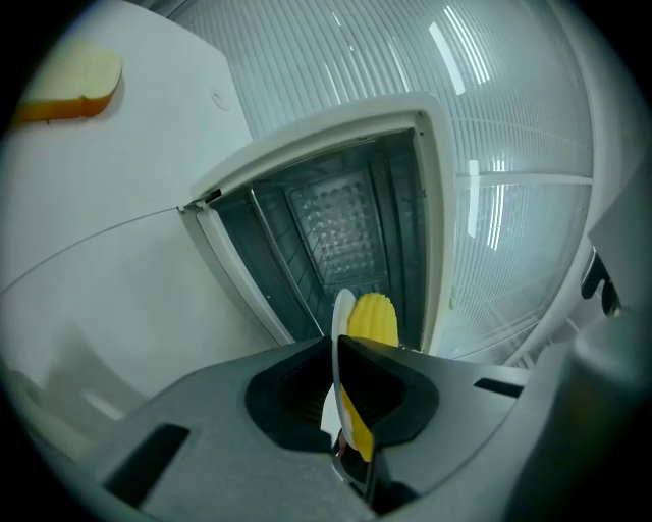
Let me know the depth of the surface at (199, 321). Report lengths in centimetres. 14.0
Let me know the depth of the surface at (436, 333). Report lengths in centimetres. 19.4
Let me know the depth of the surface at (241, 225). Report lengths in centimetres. 18.0
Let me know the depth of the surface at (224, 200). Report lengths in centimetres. 14.7
